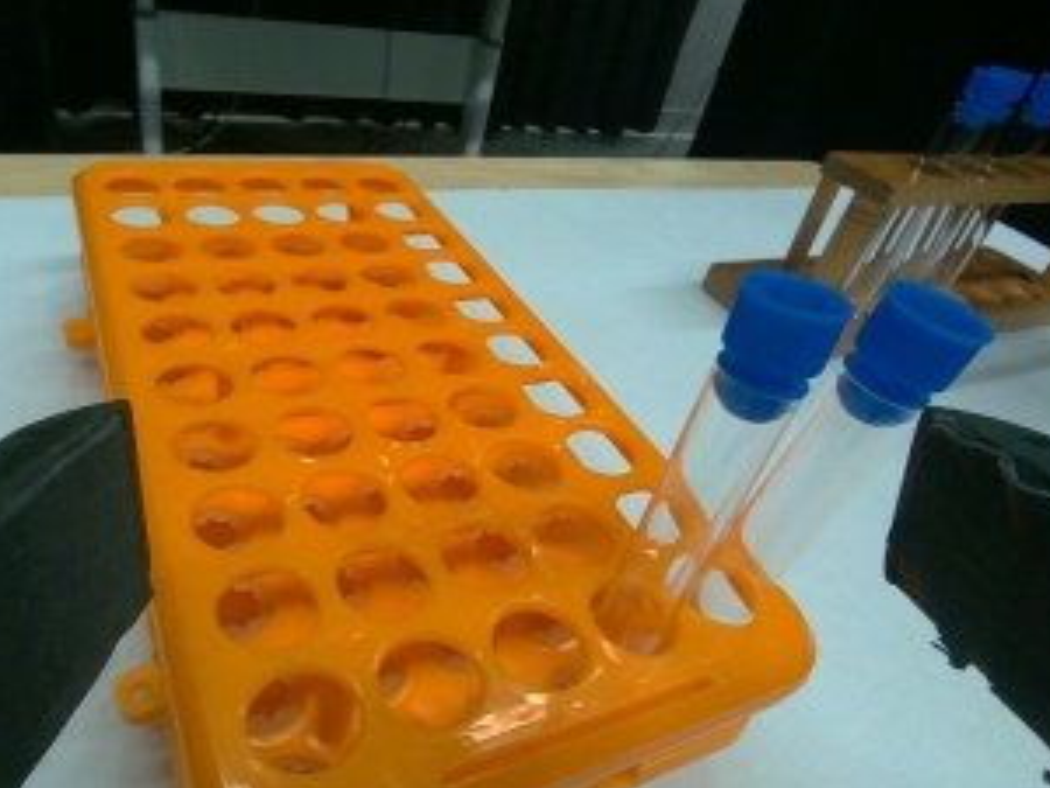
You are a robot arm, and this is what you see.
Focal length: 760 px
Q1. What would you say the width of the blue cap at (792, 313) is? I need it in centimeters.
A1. 1.4 centimeters

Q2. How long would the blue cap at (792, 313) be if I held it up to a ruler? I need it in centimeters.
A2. 2.3 centimeters

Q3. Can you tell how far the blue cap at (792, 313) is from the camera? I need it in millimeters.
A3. 105 millimeters

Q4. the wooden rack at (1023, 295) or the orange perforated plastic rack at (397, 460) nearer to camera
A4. the orange perforated plastic rack

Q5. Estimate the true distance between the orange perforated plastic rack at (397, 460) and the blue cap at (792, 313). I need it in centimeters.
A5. 9.4 centimeters

